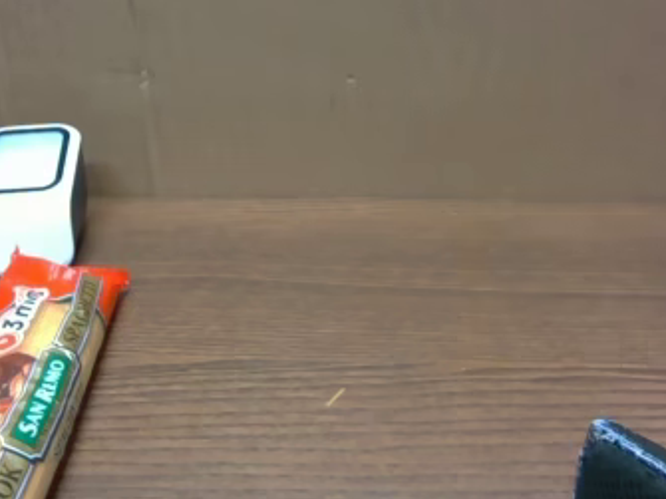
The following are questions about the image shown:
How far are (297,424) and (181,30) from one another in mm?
382

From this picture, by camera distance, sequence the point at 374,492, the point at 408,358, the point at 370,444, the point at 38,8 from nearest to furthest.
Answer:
the point at 374,492 < the point at 370,444 < the point at 408,358 < the point at 38,8

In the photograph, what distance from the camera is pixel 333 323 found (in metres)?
0.457

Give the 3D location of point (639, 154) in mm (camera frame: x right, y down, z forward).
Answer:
(287, -91, 640)

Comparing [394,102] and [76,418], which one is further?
[394,102]

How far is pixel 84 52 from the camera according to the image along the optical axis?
1.903ft

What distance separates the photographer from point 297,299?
48.2 cm

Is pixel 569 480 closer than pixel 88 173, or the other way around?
pixel 569 480

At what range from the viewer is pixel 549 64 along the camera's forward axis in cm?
59.6

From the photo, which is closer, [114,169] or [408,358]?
[408,358]

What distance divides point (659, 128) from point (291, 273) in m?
0.377

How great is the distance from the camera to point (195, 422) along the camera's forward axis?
365 millimetres

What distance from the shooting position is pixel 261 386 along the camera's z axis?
1.292 ft

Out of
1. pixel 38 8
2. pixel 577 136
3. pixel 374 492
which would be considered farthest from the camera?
pixel 577 136

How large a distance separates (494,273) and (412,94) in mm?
190

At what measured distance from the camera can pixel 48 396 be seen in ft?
1.056

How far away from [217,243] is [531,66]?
324 mm

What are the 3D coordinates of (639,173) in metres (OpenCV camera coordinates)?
(0.291, -0.073, 0.650)

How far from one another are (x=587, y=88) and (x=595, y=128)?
1.60 inches

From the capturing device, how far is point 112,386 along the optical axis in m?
0.387

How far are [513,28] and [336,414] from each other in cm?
38.6

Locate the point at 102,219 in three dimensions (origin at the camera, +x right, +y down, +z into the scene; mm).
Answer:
(-222, -29, 600)

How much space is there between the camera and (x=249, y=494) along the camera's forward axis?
0.322m
